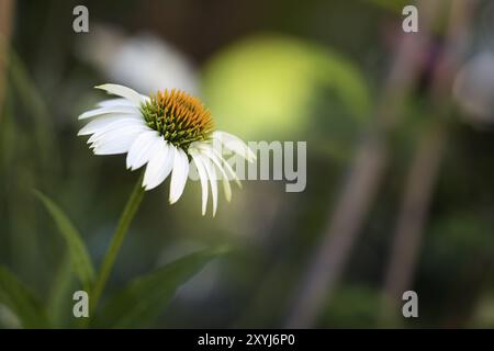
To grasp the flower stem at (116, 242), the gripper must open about 0.4cm.
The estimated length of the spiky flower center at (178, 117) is 3.4cm.
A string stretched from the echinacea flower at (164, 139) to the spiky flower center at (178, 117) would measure 1.5cm.
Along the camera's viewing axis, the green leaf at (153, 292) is 46.1cm out.
